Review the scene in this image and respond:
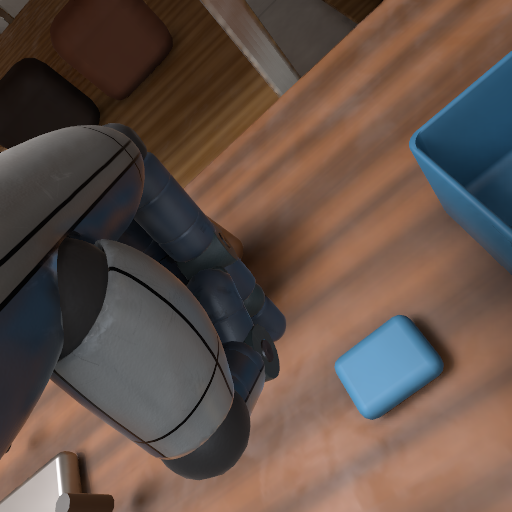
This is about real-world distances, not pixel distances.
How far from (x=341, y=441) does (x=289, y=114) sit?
0.996ft

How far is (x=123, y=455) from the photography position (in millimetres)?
400

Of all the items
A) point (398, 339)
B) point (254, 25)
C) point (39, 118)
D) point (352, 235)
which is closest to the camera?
point (398, 339)

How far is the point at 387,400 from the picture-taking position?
10.93 inches

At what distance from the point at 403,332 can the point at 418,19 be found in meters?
0.289

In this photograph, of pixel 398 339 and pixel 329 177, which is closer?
pixel 398 339

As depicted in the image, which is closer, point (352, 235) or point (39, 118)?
point (352, 235)

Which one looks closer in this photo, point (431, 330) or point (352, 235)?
point (431, 330)

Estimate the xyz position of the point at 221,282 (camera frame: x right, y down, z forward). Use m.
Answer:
(-0.010, 0.008, 0.136)

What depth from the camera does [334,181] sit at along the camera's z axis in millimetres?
391

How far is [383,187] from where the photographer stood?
36.0 cm

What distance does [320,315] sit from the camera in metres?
0.346

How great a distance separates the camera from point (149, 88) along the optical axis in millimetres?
1043

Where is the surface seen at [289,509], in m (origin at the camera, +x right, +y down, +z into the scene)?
(0.022, 0.163, 0.300)

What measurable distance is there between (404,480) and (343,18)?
1812 mm

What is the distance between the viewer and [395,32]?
0.421m

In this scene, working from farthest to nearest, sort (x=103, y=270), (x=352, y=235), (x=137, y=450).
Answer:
(x=137, y=450) > (x=352, y=235) > (x=103, y=270)

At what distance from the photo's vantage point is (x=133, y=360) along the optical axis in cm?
8.2

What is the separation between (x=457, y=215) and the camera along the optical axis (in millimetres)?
287

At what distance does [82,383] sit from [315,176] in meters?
0.346

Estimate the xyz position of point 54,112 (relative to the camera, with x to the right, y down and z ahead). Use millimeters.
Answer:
(-448, -319, 1039)

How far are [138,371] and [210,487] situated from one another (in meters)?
0.297

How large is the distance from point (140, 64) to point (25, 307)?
1.087 metres
